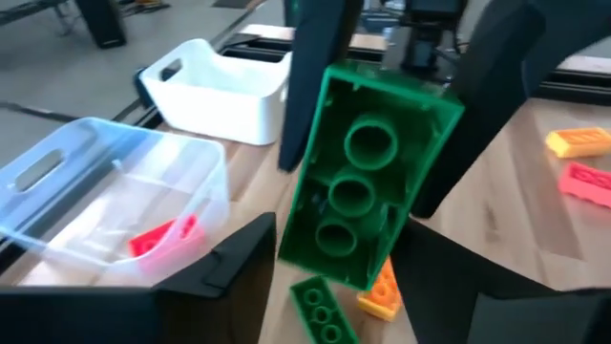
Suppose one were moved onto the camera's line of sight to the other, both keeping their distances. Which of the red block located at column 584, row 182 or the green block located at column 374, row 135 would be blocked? the red block
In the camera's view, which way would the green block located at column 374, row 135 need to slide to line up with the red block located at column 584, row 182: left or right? right
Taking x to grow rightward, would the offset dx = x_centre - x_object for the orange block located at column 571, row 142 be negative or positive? negative
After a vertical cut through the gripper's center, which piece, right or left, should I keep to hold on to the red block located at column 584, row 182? right
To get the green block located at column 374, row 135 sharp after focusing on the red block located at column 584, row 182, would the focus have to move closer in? yes
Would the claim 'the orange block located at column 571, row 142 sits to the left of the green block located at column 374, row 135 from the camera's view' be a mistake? yes
